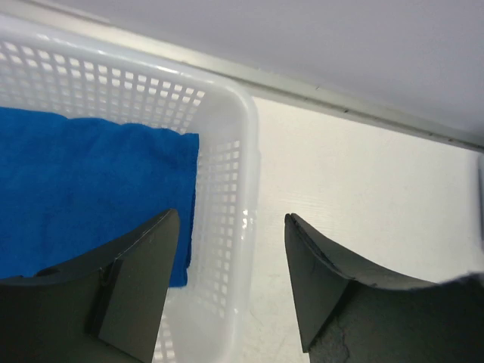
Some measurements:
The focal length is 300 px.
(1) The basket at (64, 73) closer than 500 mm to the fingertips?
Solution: yes
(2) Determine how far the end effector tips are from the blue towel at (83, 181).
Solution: approx. 7.9 in
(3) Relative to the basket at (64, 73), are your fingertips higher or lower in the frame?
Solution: lower
